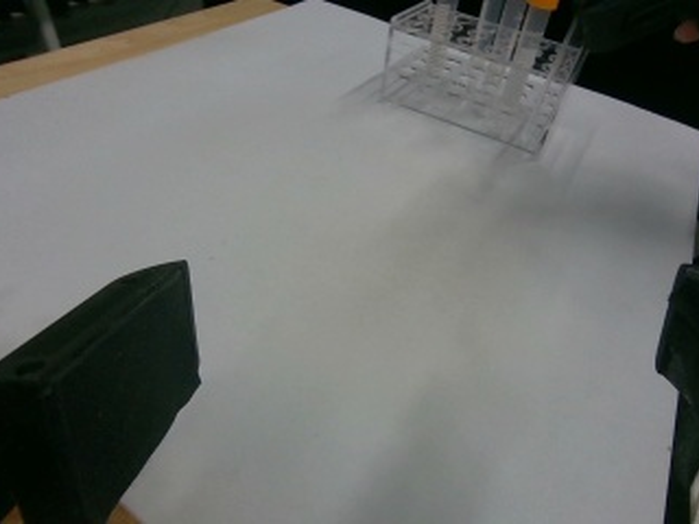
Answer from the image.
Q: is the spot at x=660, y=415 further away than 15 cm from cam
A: Yes
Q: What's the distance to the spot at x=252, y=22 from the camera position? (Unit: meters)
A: About 0.55 m.
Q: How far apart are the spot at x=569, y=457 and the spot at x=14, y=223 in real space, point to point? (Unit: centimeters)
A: It's about 32 cm.
